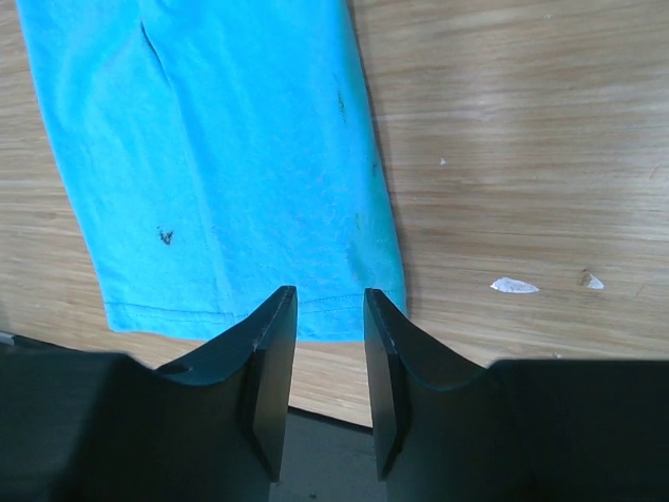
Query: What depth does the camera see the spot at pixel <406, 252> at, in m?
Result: about 0.192 meters
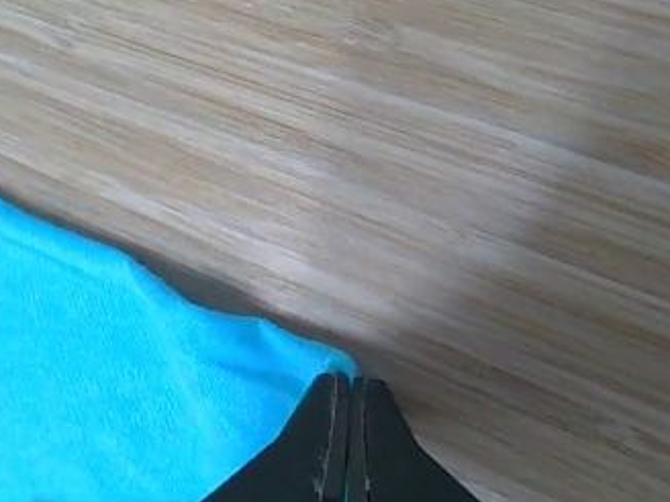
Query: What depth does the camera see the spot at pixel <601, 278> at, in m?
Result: about 0.129 meters
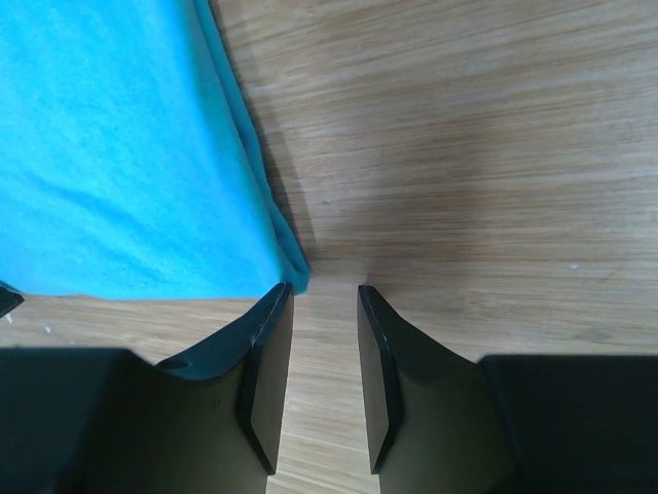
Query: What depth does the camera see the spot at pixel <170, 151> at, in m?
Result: about 0.143 meters
